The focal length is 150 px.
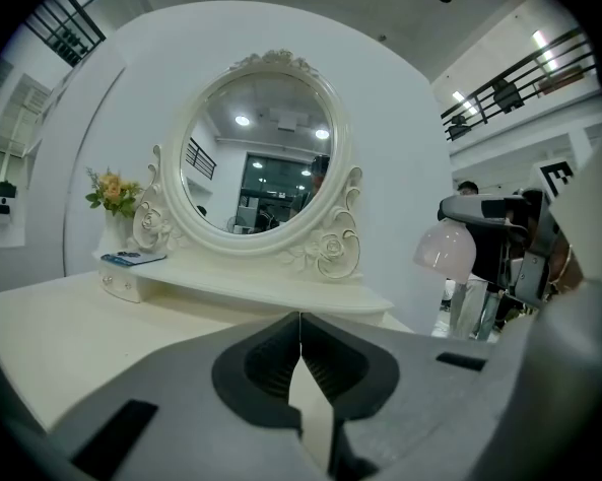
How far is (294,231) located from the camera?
1.191 feet

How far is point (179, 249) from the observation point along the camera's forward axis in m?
0.340

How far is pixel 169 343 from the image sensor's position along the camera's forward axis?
0.173m

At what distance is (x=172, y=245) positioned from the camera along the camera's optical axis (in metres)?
0.335

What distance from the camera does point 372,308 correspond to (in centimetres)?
26.9

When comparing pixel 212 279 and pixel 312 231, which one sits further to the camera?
pixel 312 231

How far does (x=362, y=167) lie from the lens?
430 millimetres

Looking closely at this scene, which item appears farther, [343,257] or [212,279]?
[343,257]

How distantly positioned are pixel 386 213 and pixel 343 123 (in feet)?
0.985

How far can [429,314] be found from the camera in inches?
19.21

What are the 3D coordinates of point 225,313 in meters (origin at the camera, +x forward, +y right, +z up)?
(0.316, -0.174, -0.171)

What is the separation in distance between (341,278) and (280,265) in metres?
0.163

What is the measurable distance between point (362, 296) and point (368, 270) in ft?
0.451

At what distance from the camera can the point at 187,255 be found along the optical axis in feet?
1.131

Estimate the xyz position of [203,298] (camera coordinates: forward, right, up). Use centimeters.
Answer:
(33.5, -24.6, -14.9)

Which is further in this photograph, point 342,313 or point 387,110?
point 387,110

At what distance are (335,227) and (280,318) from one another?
1.059ft

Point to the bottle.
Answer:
[446,249]
